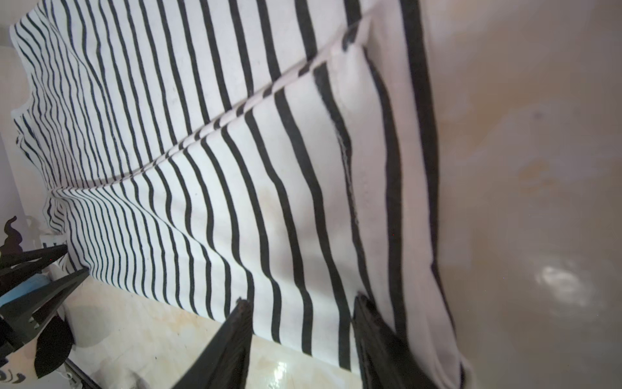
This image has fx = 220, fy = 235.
Sideways move to line up with the striped fabric located at (219, 130), please. Measure in mm. -> 41 mm to the left
To have my jaws aim straight at the striped fabric located at (219, 130), which way in my camera view: up or down? -> Up
if the hand moves 40 mm straight ahead, does it still fall short of the striped fabric located at (219, 130)
Reply YES or NO. -> YES
